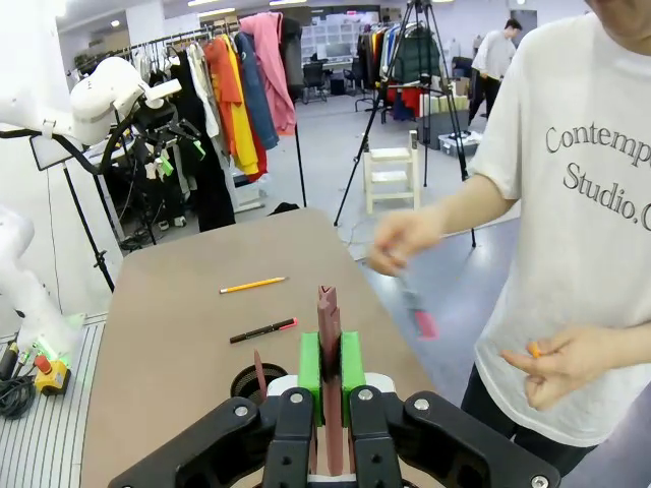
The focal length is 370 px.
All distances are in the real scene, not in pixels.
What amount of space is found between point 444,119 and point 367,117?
1705 mm

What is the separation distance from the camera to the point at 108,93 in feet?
2.03

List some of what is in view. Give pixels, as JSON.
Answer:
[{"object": "thin reddish-brown stick", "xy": [328, 310]}]

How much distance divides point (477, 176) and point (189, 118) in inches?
65.15

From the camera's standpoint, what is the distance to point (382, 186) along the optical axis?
3.17 meters

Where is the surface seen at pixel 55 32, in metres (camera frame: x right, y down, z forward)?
(-1.424, -1.168, 1.300)

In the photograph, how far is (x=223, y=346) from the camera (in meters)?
0.67

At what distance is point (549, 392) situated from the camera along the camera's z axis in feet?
1.13

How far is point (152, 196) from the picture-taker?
10.033ft

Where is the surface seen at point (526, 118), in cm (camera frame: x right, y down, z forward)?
(27.2, -18.4, 42.8)

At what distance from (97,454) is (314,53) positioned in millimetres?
6610

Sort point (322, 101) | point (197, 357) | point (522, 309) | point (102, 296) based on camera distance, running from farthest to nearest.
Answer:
point (322, 101) → point (102, 296) → point (197, 357) → point (522, 309)

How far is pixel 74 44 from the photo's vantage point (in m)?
4.71

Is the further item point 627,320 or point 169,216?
point 169,216

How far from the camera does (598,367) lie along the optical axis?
31.4 centimetres

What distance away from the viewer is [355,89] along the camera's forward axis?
6226mm

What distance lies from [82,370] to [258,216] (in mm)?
2311

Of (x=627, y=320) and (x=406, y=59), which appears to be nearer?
(x=627, y=320)
